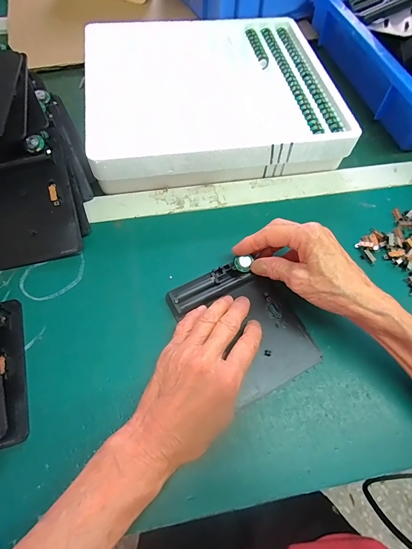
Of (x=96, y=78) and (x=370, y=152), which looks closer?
(x=96, y=78)

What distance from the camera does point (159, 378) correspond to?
0.259 meters

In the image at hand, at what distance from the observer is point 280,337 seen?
0.309 meters

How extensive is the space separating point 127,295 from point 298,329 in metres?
0.179

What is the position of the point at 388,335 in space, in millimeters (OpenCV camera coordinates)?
(151, 51, 259)

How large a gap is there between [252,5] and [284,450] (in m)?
0.666

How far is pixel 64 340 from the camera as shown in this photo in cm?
30.4

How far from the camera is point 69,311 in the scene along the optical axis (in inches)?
12.50

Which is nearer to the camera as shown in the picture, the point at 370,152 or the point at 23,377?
the point at 23,377

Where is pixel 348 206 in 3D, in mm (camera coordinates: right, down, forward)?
(178, -85, 390)

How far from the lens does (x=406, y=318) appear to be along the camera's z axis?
9.87 inches

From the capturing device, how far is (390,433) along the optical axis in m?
0.274

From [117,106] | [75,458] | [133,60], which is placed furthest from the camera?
[133,60]

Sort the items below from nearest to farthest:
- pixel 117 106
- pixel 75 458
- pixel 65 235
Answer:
pixel 75 458, pixel 65 235, pixel 117 106

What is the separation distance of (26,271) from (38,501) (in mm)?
210

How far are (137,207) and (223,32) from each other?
1.073ft

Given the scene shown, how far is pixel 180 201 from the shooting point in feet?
1.270

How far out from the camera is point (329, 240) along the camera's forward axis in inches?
10.64

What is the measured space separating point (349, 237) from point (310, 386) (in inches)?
7.22

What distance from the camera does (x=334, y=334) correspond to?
31.4cm

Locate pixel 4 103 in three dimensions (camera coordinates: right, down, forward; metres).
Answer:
(-0.196, -0.166, 0.305)

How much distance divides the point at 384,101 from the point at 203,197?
30.6 cm

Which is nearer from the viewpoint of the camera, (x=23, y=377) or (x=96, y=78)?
(x=23, y=377)
